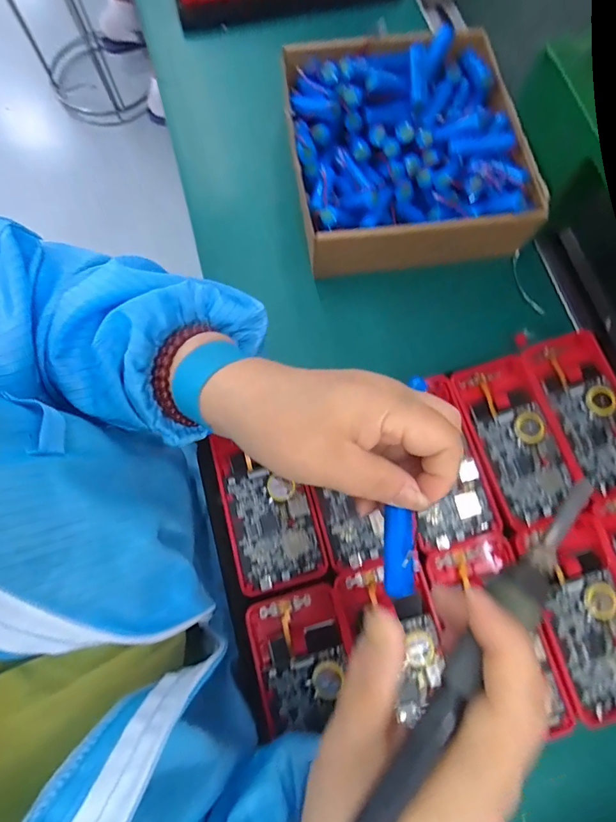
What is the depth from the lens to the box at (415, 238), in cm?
36.2
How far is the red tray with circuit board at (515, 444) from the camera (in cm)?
31.5
